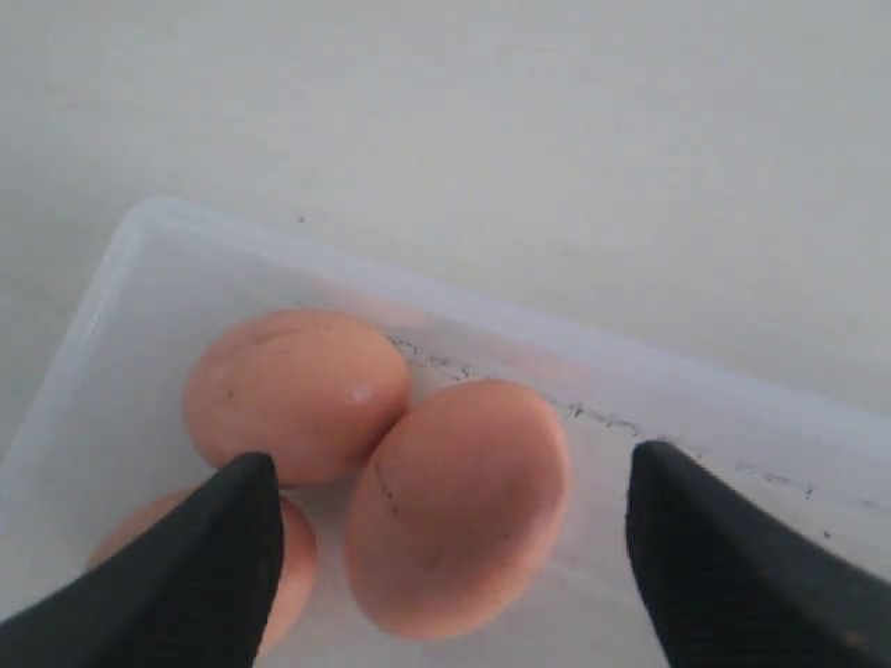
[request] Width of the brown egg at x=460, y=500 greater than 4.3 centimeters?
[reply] Yes
